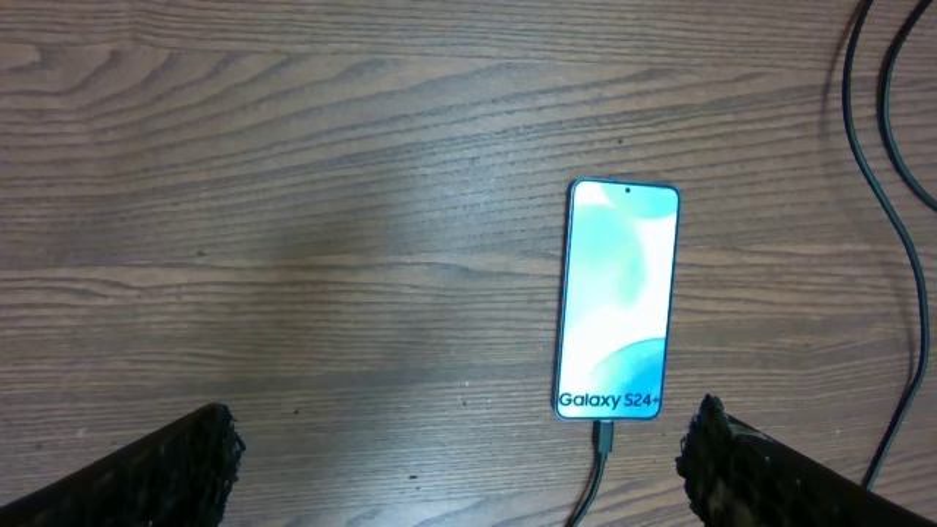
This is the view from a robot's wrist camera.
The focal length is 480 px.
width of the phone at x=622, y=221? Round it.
7 cm
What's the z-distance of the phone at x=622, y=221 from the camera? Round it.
31 cm
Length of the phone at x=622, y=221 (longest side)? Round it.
16 cm
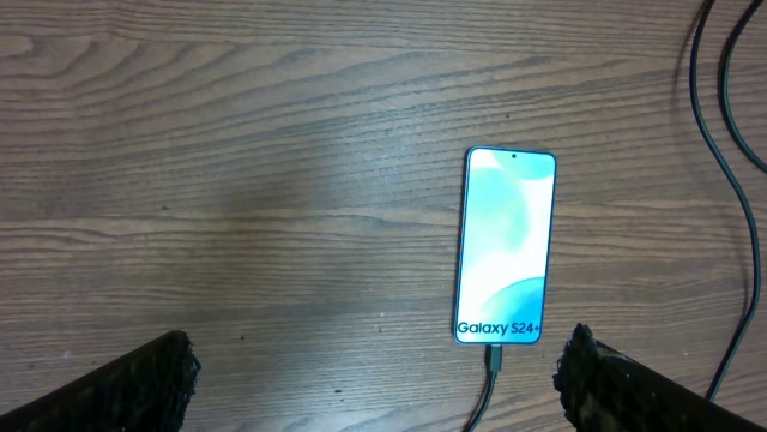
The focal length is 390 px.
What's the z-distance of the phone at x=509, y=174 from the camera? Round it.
31 cm
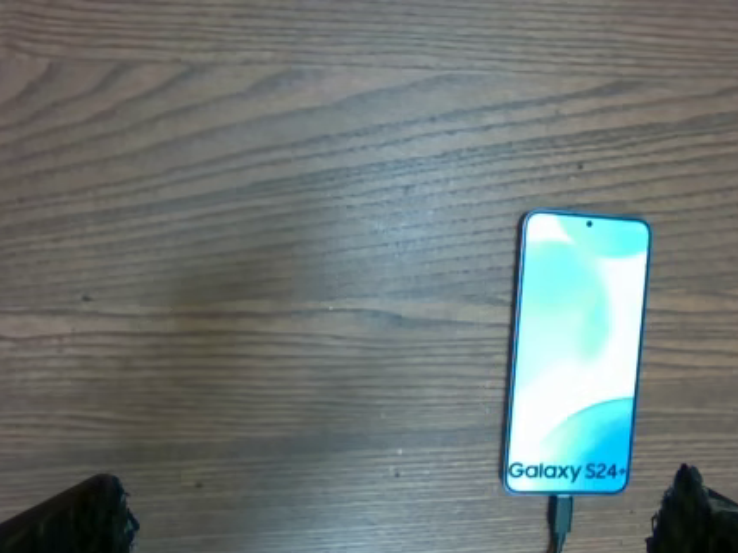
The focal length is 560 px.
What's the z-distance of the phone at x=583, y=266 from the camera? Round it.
31 cm
